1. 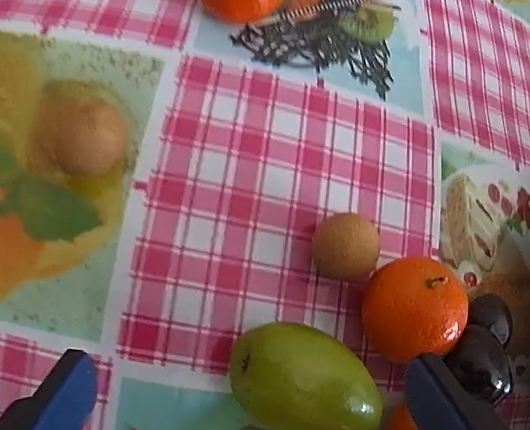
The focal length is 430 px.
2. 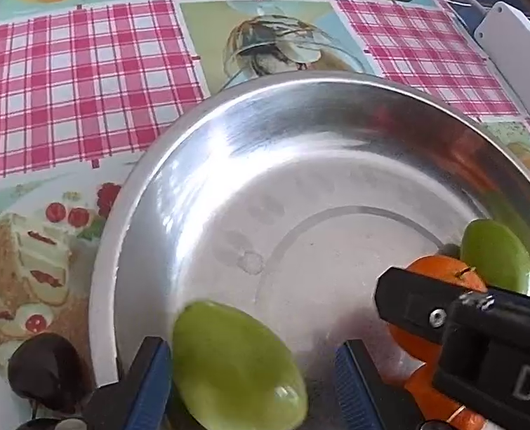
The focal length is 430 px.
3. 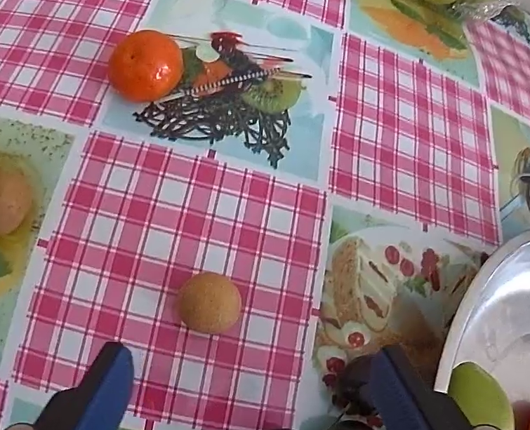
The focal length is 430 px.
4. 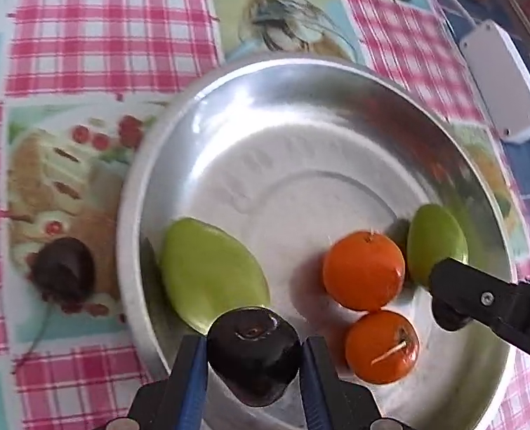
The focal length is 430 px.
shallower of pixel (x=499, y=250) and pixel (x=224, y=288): Pixel (x=224, y=288).
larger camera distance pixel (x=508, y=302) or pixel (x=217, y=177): Pixel (x=217, y=177).
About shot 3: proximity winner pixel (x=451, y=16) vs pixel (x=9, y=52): Pixel (x=9, y=52).
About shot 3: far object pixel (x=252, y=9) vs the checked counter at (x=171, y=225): Pixel (x=252, y=9).
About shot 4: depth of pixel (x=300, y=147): 246 millimeters.
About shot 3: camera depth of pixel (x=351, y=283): 208 millimeters.
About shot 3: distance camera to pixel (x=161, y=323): 177 millimeters.
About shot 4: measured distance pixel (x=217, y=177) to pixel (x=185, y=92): 47 millimeters.
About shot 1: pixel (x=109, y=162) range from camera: 138 millimeters.
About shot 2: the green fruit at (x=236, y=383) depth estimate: 118 millimeters.
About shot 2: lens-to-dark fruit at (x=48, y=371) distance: 125 millimeters.
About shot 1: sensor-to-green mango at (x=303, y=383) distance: 121 millimeters.
